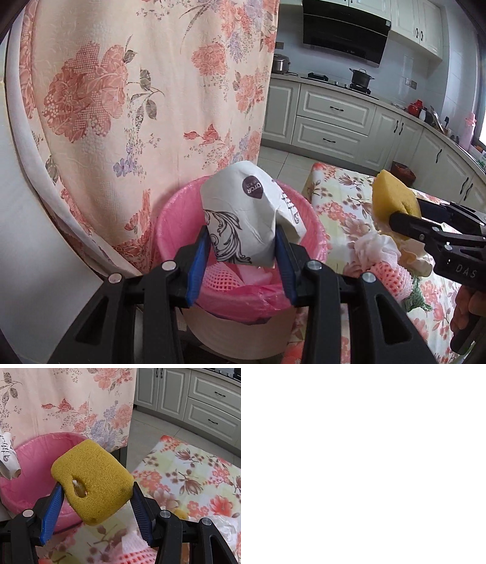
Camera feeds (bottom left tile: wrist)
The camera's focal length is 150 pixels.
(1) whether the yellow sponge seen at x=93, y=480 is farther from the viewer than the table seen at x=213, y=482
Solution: No.
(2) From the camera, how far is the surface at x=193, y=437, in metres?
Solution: 1.579 metres or so.
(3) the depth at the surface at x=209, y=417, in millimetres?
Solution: Roughly 1372 millimetres from the viewpoint.
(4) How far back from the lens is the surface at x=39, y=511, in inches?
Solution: About 2.8 inches.
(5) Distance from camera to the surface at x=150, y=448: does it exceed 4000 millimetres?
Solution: No.
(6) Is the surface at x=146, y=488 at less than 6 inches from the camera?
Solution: No.
